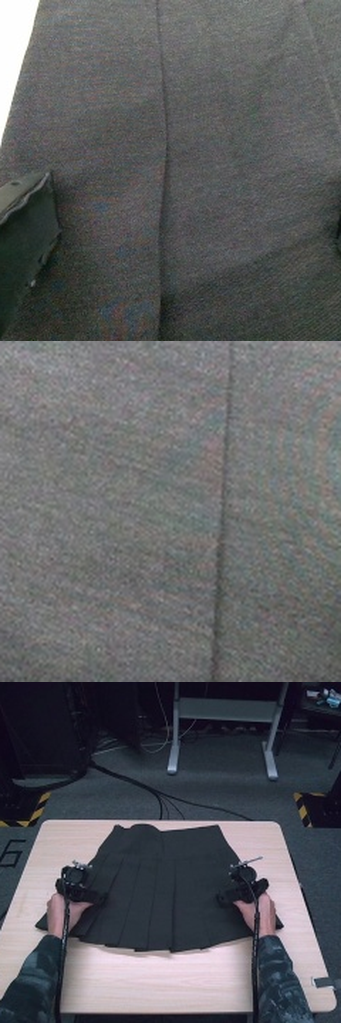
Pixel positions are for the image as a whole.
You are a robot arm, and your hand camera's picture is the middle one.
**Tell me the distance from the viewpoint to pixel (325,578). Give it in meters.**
0.098

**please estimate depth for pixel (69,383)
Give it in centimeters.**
9.9

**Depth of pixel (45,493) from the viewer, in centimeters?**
9.2

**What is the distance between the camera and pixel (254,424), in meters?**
0.106

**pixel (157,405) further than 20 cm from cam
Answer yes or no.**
No.

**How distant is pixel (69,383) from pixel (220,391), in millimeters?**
29

